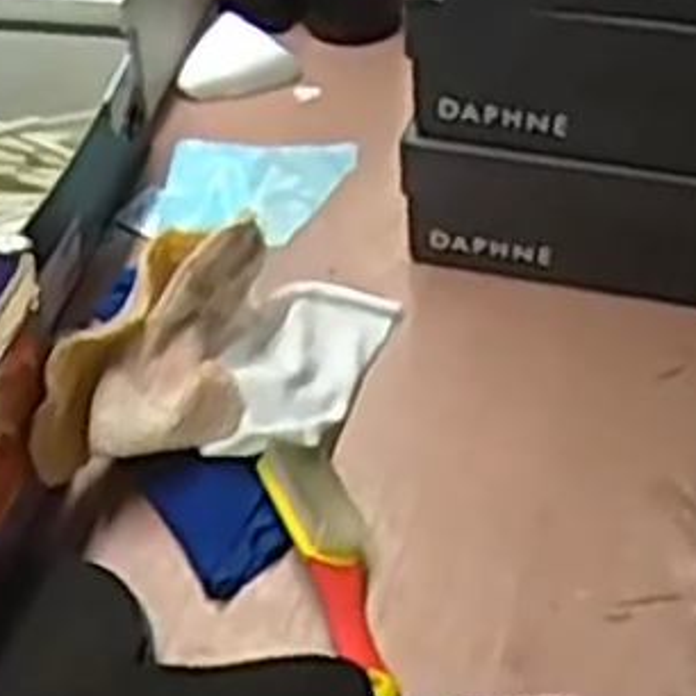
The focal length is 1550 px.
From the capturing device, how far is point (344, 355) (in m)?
0.88

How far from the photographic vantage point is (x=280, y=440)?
0.80 metres

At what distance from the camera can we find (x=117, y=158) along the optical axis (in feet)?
3.15

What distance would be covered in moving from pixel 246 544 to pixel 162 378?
0.317 feet

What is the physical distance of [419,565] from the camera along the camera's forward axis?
787 millimetres

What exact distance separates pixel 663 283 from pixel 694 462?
0.412ft

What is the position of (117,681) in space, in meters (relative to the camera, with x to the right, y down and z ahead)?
(-0.102, 0.147, 0.685)

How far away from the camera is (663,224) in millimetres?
869

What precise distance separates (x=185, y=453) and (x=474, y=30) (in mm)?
270

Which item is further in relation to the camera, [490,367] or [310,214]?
[310,214]

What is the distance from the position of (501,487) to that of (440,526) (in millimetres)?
47

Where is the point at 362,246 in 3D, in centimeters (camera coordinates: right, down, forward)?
(0.9, -6.2, 94.9)

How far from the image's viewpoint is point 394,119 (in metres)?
1.00

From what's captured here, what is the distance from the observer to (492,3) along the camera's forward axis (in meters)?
0.80

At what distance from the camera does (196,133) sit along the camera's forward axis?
1.03 meters

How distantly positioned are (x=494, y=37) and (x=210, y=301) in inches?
8.15

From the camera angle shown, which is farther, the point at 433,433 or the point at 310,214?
the point at 310,214

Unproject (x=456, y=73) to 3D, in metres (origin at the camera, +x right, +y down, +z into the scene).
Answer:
(0.058, -0.149, 0.840)

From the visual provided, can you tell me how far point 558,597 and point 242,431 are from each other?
180 mm

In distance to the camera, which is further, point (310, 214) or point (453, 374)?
point (310, 214)

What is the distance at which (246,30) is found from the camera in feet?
3.50
